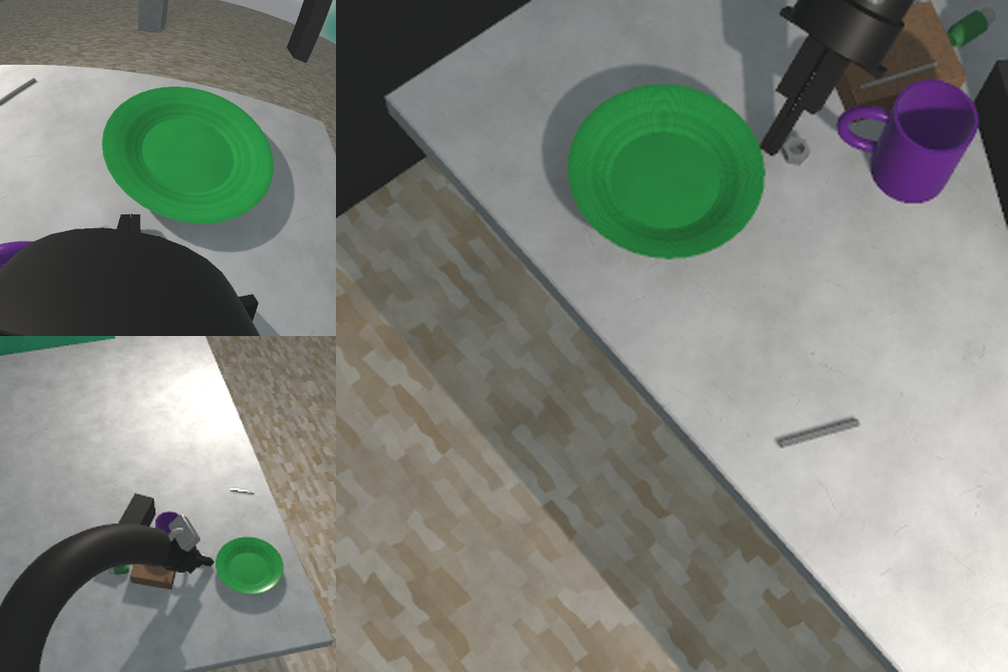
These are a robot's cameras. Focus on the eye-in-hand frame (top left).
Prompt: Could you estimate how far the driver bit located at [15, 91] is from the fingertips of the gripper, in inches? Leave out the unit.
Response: 9.3

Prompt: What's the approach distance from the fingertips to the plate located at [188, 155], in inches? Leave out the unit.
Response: 1.8

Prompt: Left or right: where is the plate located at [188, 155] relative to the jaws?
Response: right

